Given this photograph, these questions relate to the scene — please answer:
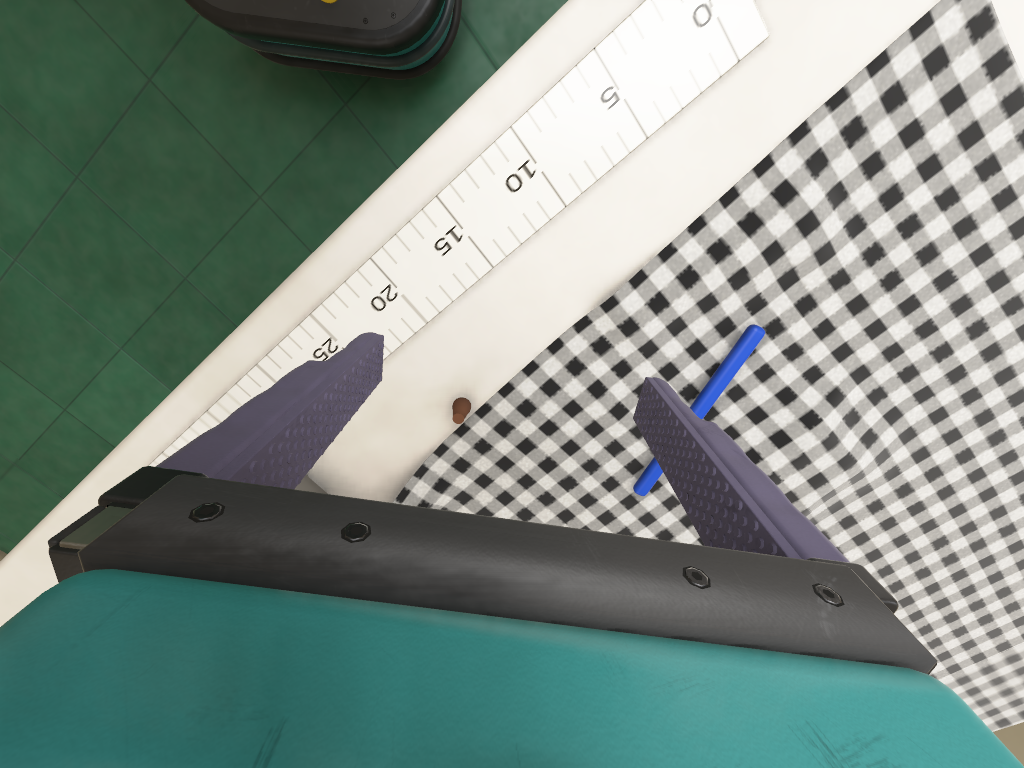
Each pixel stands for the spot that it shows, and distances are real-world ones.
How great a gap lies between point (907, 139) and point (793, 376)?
0.715 ft

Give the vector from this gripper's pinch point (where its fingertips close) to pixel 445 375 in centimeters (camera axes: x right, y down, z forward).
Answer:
(-7.0, -0.6, 23.0)

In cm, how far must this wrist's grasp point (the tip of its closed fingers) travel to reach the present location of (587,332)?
22.7

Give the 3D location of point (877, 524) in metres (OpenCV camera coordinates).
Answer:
(0.442, 0.170, 0.503)

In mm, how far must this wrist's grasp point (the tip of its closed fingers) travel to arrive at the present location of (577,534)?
135

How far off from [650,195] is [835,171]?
15.8cm

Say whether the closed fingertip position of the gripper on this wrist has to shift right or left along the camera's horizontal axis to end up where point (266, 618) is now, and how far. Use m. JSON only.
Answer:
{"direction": "left", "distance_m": 0.032}

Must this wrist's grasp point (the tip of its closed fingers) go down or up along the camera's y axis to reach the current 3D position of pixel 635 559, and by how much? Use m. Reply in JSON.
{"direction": "down", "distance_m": 0.034}

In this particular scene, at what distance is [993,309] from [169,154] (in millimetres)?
1526

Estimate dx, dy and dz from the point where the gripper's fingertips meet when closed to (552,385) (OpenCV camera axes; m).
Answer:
(0.042, 0.005, 0.231)

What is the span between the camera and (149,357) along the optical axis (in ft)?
4.011

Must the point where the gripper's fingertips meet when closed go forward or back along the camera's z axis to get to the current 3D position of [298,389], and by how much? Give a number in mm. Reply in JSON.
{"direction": "back", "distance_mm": 75}

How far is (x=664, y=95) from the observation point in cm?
33.8

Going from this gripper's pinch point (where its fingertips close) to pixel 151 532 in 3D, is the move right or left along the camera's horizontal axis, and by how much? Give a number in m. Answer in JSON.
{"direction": "left", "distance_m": 0.055}

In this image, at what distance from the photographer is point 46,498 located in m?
1.421

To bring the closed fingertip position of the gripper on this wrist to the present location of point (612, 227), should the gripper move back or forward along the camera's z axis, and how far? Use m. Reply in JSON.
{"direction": "forward", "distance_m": 0.172}

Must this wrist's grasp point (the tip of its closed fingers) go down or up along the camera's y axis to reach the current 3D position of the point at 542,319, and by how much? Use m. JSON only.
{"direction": "up", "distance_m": 0.061}

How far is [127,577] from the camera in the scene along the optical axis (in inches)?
2.17

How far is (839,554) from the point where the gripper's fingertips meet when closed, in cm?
14.0

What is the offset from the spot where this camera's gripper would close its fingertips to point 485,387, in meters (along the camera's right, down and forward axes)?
(-0.029, 0.007, 0.234)
